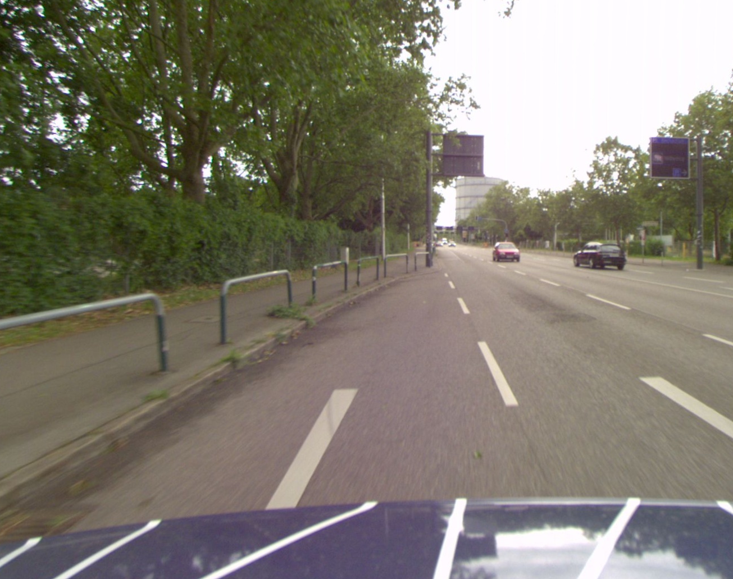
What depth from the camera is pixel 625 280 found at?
1715cm

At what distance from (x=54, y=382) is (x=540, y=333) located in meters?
6.55

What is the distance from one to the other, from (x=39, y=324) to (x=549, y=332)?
836 cm

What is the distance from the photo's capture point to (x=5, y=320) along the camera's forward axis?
9.26 metres

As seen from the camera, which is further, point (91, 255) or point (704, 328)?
point (91, 255)

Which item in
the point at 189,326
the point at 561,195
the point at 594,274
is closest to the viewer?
the point at 189,326

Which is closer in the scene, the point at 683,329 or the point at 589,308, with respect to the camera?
the point at 683,329

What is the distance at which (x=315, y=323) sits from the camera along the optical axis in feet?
35.0

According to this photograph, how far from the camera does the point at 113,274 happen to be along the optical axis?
1199cm

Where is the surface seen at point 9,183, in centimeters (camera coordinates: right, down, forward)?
(-564, -179, 949)

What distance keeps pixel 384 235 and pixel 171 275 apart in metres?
23.3

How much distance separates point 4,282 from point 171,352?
343cm

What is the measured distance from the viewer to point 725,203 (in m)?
31.0

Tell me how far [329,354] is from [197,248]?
8158 mm

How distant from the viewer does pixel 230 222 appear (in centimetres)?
1577

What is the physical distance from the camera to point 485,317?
10.2 metres

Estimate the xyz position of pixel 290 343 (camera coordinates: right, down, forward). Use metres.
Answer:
(-1.15, 0.88, 9.12)

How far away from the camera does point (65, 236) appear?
10208 millimetres

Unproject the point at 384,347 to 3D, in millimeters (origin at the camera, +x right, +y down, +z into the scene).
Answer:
(379, 909, 8376)

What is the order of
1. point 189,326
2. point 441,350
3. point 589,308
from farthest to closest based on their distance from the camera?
point 589,308, point 189,326, point 441,350

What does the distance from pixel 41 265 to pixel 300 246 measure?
12181 millimetres

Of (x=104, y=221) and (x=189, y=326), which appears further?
(x=104, y=221)

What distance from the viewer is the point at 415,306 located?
1304cm
